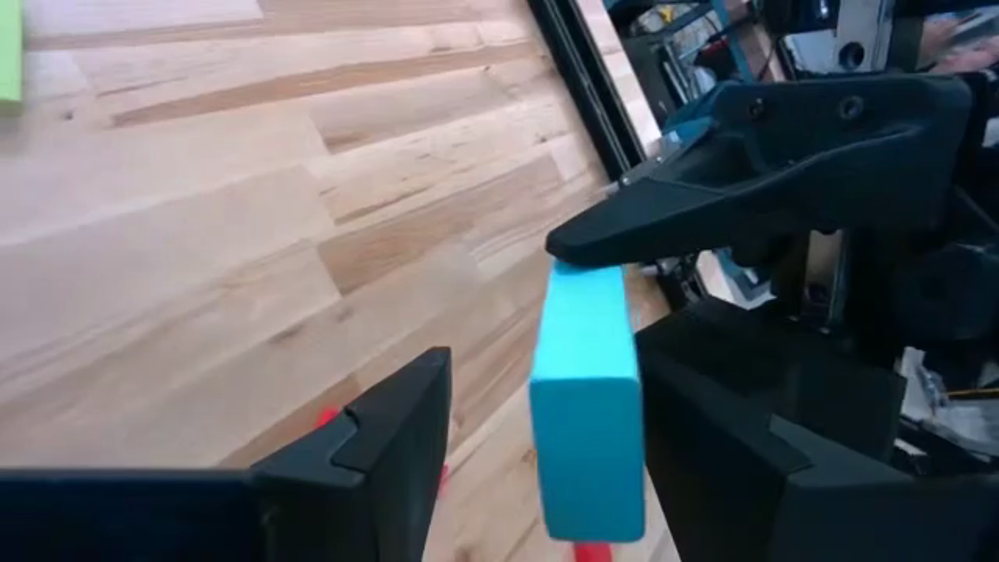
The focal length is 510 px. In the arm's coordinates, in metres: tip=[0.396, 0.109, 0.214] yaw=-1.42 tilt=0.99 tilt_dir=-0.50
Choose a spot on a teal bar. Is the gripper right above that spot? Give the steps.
Teal bar: pixel (589, 401)
Spot straight below the gripper: (233, 438)
Error right in the picture ~ -0.017 m, ignoring height (the point only appears right of the landing spot because of the viewpoint)
Error up in the picture ~ -0.010 m, ignoring height (the point only appears above the landing spot because of the viewpoint)
Picture right, in the arm's axes = (cos(yaw), sin(yaw)) = (cos(-1.42), sin(-1.42)) = (0.150, -0.989)
Picture up, in the arm's axes = (-sin(yaw), cos(yaw)) = (0.989, 0.150)
Move = error right * picture right + error up * picture up = -0.017 * (0.150, -0.989) + (-0.010) * (0.989, 0.150) = (-0.012, 0.015) m
Goal = tip + move = (0.396, 0.109) + (-0.012, 0.015) = (0.384, 0.124) m
Distance to move = sqrt((-0.012)**2 + 0.015**2) = 0.019 m
Lined up (within 0.02 m)? 0.019 < 0.02, so yes
